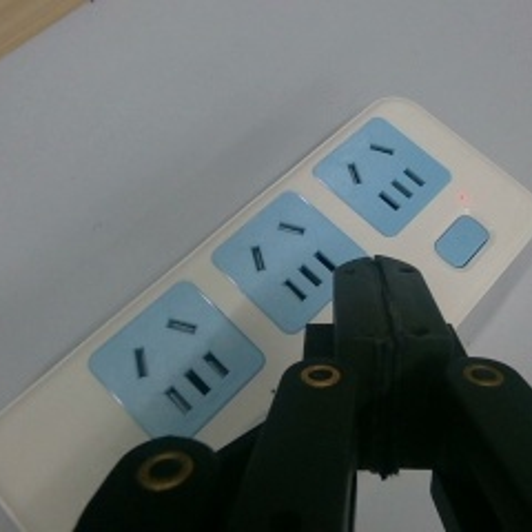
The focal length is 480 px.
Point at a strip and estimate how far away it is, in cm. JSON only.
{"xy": [136, 322], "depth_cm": 12.9}
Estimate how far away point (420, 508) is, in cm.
14.6
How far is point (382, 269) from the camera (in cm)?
10.5
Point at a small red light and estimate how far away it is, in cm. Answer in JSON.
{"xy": [464, 211], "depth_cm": 15.4}
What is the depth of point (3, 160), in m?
0.178
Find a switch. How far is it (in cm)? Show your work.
Pixel: (464, 240)
Endpoints: (449, 229), (476, 255)
Span in the image = √((476 - 449)² + (255 - 229)²) = 37 px
Real span ≈ 1.2 cm
Depth = focal length · real span / span in the image = 480 · 1.2 / 37 = 15.6 cm
